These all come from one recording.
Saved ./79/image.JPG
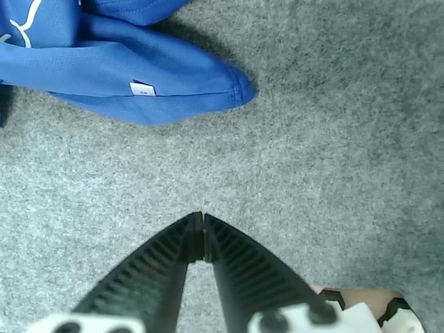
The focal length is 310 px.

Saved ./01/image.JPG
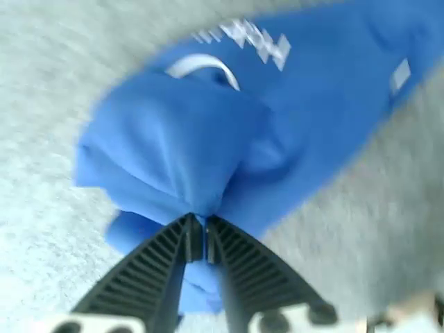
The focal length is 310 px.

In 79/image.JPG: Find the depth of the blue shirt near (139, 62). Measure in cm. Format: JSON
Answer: {"estimate_cm": 17.8}
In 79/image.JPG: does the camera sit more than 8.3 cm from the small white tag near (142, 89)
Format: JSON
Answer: {"estimate": true}
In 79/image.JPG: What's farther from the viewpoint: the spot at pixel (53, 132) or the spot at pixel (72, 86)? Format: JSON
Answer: {"estimate": "spot at pixel (53, 132)"}
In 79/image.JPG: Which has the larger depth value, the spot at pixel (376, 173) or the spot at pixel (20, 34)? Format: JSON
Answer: {"estimate": "spot at pixel (376, 173)"}
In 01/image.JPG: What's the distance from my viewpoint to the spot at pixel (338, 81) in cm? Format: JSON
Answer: {"estimate_cm": 20.3}
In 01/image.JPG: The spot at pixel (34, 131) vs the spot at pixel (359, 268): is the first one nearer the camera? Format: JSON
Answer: {"estimate": false}
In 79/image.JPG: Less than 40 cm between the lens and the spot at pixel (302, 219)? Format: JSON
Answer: {"estimate": true}
